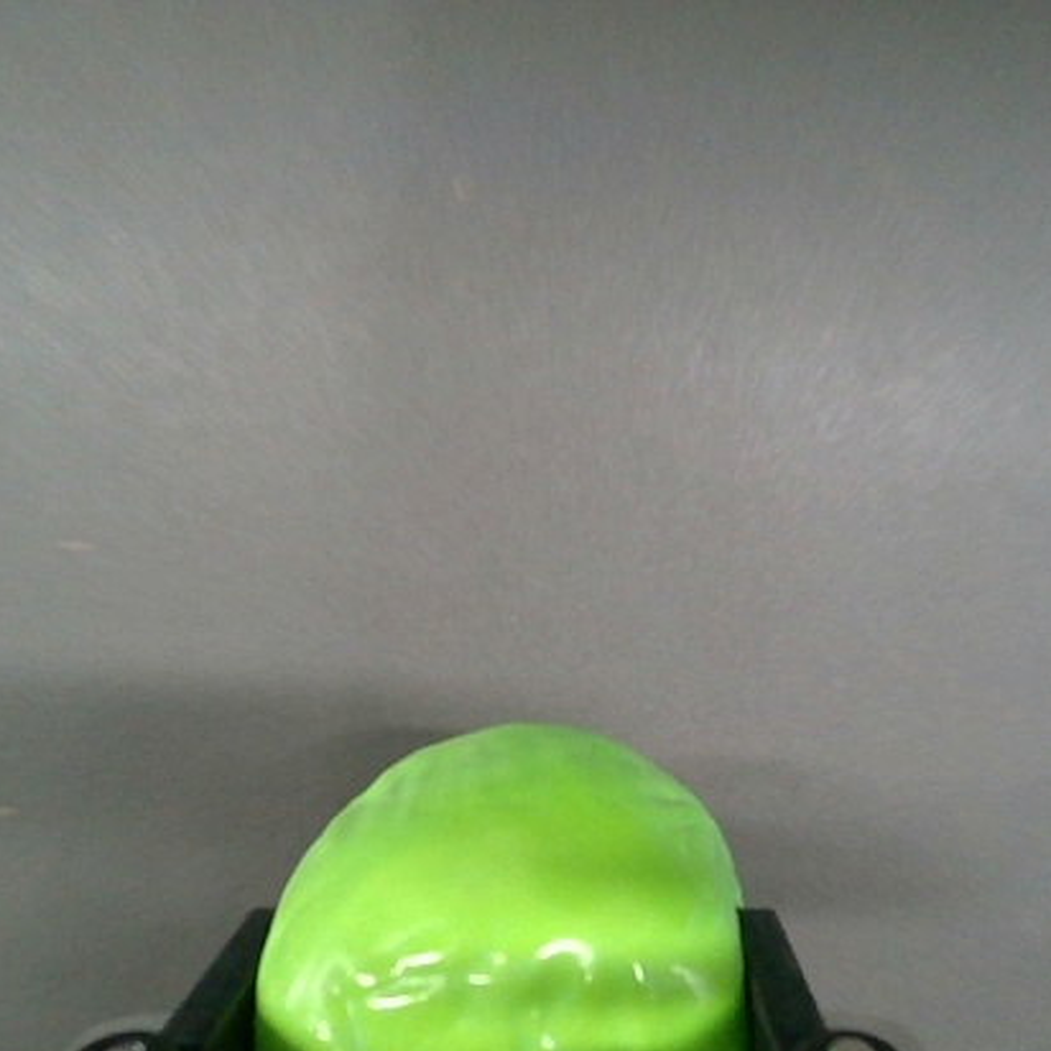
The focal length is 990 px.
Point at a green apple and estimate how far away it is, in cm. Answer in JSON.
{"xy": [503, 975], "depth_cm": 11.7}
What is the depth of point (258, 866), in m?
0.22
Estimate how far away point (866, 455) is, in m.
0.21
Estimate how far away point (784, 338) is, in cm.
21.2
